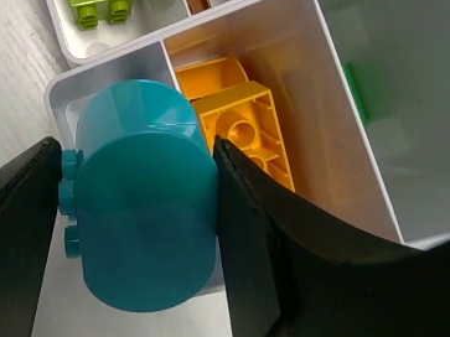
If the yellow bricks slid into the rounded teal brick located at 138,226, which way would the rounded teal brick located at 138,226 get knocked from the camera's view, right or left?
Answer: Left.
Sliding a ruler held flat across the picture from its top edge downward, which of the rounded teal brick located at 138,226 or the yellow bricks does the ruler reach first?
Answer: The yellow bricks.
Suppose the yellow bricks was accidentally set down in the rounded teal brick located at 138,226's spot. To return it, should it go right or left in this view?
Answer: Right.
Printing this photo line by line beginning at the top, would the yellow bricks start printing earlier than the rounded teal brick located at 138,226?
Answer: Yes.
